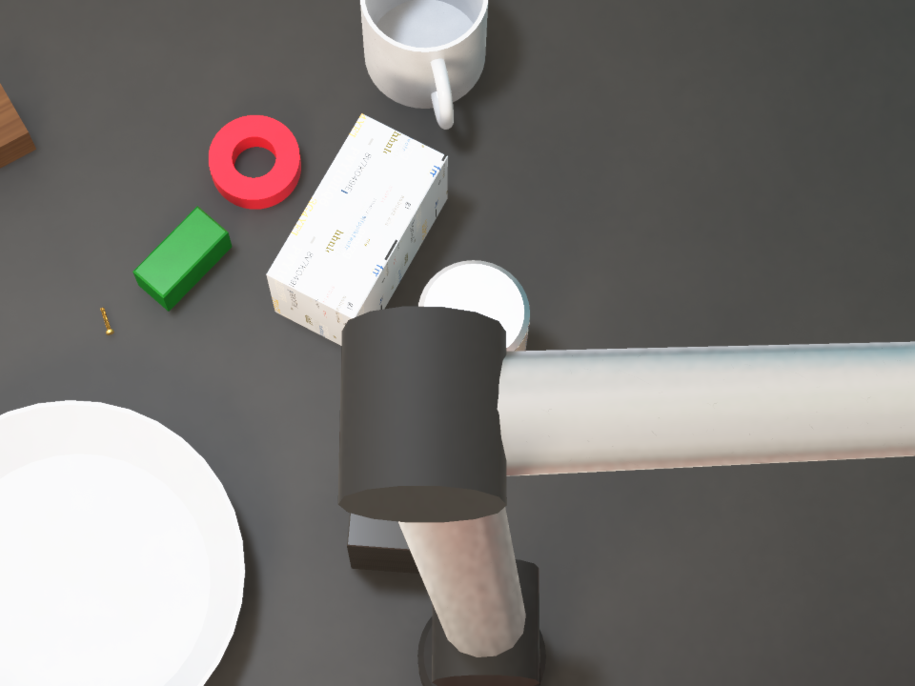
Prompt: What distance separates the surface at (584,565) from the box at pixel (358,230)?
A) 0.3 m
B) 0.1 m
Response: A

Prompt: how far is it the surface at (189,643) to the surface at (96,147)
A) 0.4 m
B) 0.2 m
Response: A

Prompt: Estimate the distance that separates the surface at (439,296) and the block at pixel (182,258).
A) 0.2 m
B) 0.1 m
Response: A

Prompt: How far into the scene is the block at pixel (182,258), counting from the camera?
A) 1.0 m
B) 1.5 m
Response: B

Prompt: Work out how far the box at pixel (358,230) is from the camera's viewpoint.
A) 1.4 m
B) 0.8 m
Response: A

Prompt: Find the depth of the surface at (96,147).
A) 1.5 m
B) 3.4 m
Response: A

